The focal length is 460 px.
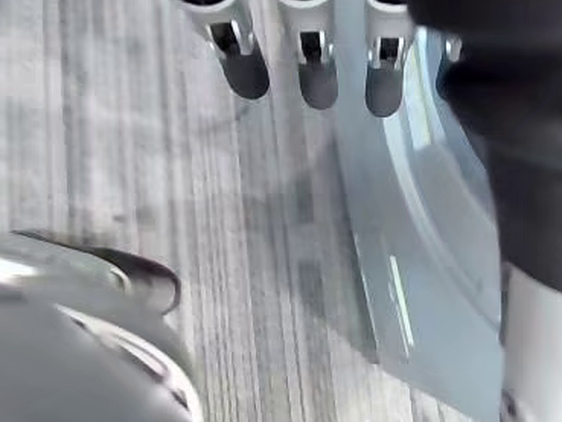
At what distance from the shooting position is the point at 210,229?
0.604 metres

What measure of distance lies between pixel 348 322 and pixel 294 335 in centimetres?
7.1

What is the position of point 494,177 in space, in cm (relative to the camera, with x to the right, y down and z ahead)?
(3.2, -0.5, 6.6)

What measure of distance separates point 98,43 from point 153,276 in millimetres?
299

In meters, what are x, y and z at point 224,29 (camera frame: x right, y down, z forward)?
(-0.016, -0.054, 0.141)

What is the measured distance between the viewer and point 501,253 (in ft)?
0.243

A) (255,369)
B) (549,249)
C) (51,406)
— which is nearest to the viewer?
(549,249)

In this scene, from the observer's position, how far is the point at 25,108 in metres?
0.602

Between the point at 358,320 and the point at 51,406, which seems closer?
the point at 51,406

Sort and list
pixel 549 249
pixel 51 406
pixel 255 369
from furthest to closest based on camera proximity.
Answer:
pixel 255 369
pixel 51 406
pixel 549 249

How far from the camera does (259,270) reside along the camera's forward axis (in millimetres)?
604

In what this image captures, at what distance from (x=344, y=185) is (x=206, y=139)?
190mm

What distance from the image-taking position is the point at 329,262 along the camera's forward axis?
2.017 ft

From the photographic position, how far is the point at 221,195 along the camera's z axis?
61.1 centimetres

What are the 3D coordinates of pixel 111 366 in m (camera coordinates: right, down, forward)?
(-0.059, 0.056, 0.187)

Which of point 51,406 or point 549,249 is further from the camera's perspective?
point 51,406

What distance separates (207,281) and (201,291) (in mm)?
14

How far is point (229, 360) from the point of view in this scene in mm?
586

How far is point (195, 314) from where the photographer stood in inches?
23.19

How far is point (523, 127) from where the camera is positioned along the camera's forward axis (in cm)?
5.5

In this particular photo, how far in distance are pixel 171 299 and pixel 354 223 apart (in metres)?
0.240

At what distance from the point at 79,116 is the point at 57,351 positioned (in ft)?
1.643

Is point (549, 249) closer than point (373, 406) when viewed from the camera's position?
Yes
